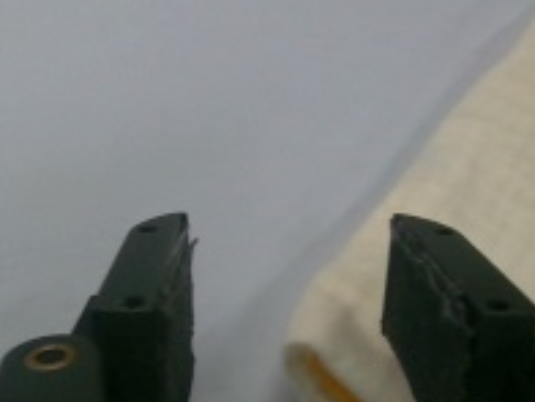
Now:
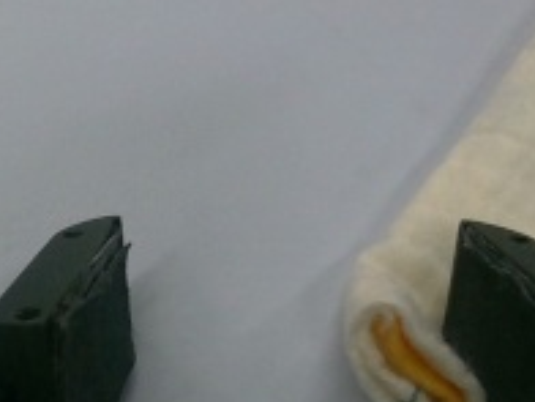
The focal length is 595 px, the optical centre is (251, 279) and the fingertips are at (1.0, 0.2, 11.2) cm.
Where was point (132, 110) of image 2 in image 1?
[111, 153]
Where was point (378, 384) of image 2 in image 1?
out of view
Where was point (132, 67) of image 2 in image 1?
[111, 116]
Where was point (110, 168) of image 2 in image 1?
[91, 202]
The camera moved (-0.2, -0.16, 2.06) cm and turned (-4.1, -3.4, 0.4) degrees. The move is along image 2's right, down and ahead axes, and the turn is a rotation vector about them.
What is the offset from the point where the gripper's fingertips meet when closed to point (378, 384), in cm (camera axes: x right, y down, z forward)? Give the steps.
Same point in image 1: out of view, so can't triangulate
Estimated depth ≈ 12.6 cm
Right of the camera = (x − centre x) × depth / focal length = (378 − 251) × 12.6 / 595 = 2.7 cm
Down from the camera = (y − centre y) × depth / focal length = (384 − 279) × 12.6 / 595 = 2.2 cm
From the fingertips = (right, down, depth) − fingertips = (2.7, 2.2, 12.6) − (1.0, 0.2, 11.2) = (1.7, 2.0, 1.4) cm
Between the fingers? no
